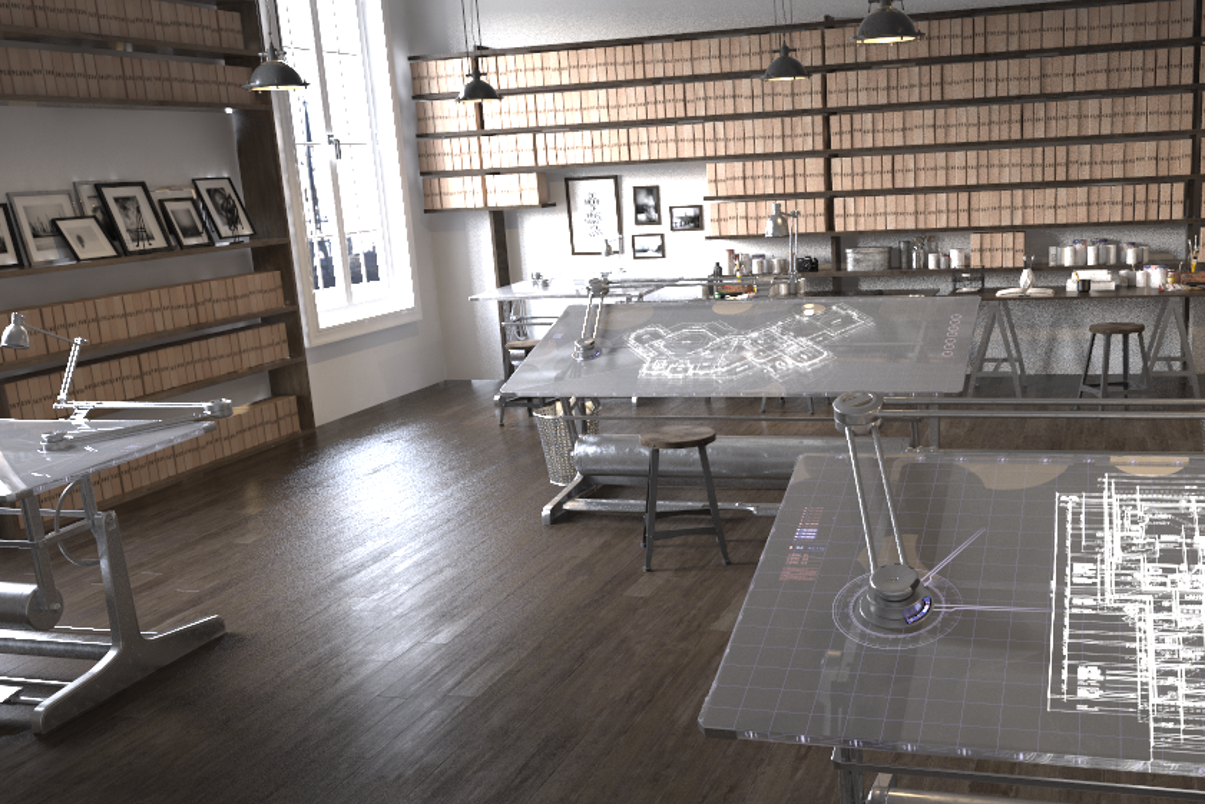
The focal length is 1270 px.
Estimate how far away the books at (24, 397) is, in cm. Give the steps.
Endpoints: (5, 394), (49, 394)
Actual size ~ 21.5 cm
Size in the image = 49 - 5 = 44 px
Depth = focal length * actual size / size in the image = 1270 * 21.5 / 44 = 620.6 cm
